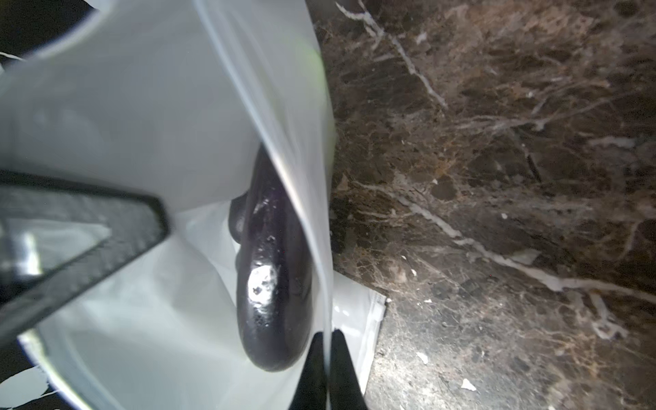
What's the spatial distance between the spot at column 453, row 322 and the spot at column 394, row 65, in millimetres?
191 mm
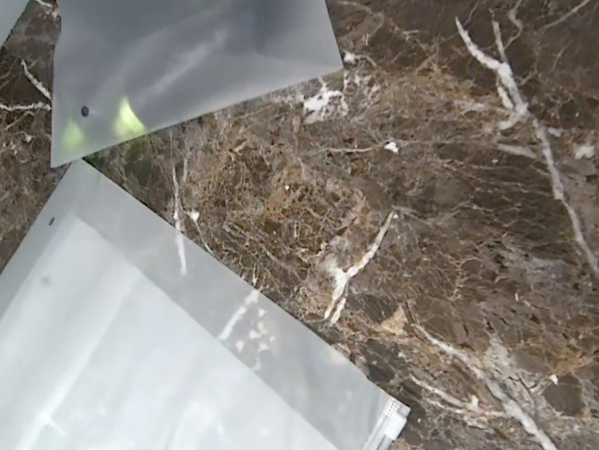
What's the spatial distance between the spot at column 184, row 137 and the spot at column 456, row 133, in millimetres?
195 mm
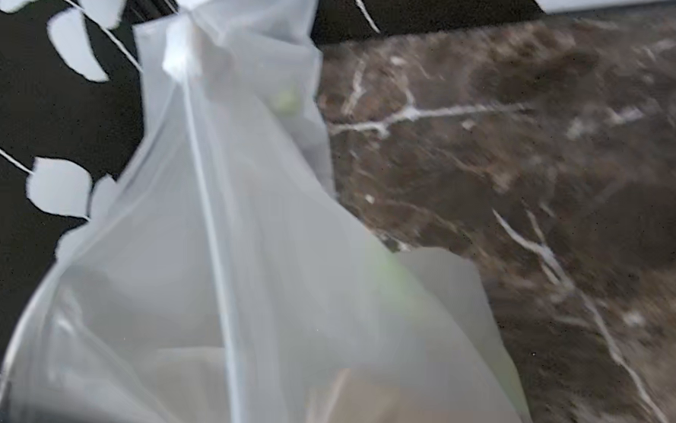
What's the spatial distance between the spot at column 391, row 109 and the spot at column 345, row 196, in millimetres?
90 mm
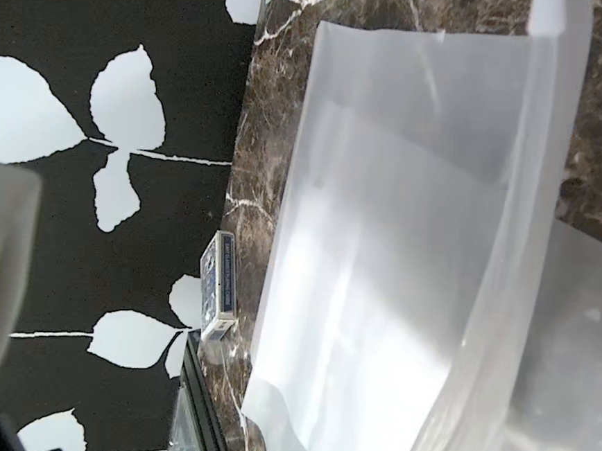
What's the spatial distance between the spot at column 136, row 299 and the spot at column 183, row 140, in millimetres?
188 mm
